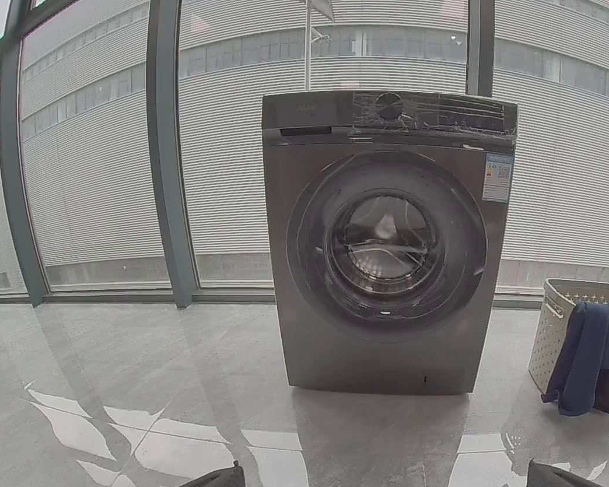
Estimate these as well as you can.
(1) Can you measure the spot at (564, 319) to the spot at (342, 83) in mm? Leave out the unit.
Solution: 1325
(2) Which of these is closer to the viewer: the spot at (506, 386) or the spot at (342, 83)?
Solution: spot at (506, 386)
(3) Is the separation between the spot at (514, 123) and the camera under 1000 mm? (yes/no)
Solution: yes
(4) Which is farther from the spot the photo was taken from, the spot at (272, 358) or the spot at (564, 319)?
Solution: spot at (272, 358)
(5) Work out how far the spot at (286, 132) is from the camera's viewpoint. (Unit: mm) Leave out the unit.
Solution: 724
